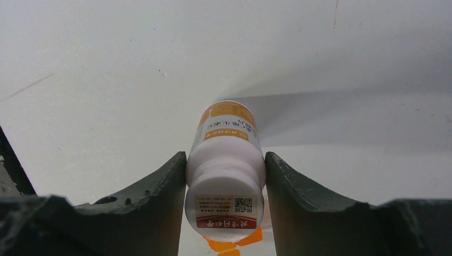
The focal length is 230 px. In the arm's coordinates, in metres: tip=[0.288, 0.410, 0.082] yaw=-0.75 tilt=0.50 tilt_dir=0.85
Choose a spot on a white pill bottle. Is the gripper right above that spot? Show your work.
White pill bottle: at (225, 173)
Going straight down, the gripper lands at: (227, 155)
Error right in the image ≈ 0.000 m
Error up in the image ≈ 0.012 m, ignoring height (the point only appears below the landing spot because of the viewpoint)
Image right, in the arm's axes = (cos(yaw), sin(yaw)) = (cos(-0.75), sin(-0.75)) = (0.732, -0.682)
Image up, in the arm's axes = (-sin(yaw), cos(yaw)) = (0.682, 0.732)
Move = error right · image right + error up · image up = 0.000 · (0.732, -0.682) + 0.012 · (0.682, 0.732) = (0.008, 0.009) m
Goal = tip + move = (0.288, 0.410) + (0.008, 0.009) = (0.296, 0.419) m
Length of the move = √(0.008² + 0.009²) = 0.012 m
Lined up (within 0.02 m)? 0.012 < 0.02, so yes
